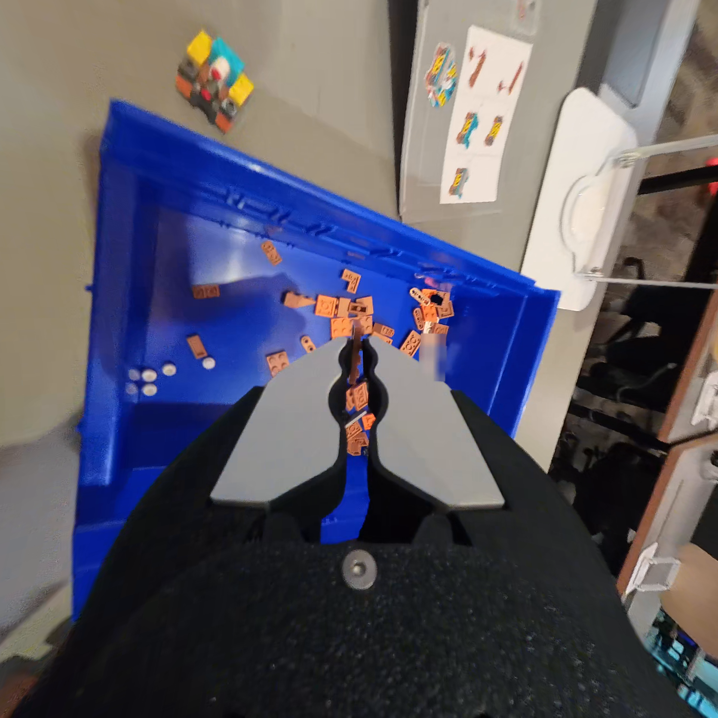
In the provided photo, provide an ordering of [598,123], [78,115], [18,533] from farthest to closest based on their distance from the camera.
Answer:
[598,123]
[18,533]
[78,115]

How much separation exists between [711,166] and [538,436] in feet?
5.73

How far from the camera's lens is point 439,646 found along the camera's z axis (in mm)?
42

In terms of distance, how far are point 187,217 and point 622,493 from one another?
196.3 cm

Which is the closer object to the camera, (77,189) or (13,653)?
(77,189)

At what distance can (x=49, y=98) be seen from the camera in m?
0.16

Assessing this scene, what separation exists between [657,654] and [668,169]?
518.1cm

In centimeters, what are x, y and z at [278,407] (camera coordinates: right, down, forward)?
(-2.3, 1.4, 8.8)

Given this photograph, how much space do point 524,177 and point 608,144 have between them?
0.14 m

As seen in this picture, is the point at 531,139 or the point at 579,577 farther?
the point at 531,139

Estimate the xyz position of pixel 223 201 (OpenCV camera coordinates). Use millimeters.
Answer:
(-73, -85, 162)

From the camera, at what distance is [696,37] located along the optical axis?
1722 millimetres

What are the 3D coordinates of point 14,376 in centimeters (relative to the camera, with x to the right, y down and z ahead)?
(-20.5, 1.0, 17.9)

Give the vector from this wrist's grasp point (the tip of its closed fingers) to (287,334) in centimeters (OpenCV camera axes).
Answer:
(-5.8, -1.2, 10.0)

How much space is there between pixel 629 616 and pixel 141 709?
2.27 meters

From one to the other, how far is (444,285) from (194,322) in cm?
20.5

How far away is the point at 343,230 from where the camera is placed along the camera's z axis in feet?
0.56

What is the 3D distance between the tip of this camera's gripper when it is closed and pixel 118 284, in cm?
12.4

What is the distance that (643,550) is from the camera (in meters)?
1.24

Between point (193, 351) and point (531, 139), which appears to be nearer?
point (193, 351)

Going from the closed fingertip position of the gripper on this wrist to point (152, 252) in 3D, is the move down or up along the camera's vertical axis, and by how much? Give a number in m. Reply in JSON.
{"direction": "up", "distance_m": 0.058}

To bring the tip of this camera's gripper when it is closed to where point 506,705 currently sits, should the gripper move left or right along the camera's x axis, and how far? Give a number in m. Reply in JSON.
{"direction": "right", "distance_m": 0.019}

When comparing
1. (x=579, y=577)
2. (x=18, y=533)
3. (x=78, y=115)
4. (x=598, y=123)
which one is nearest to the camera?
(x=579, y=577)

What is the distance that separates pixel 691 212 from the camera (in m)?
2.26

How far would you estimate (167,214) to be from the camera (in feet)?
0.62

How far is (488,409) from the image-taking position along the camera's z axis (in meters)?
0.27

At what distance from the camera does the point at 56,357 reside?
185 mm
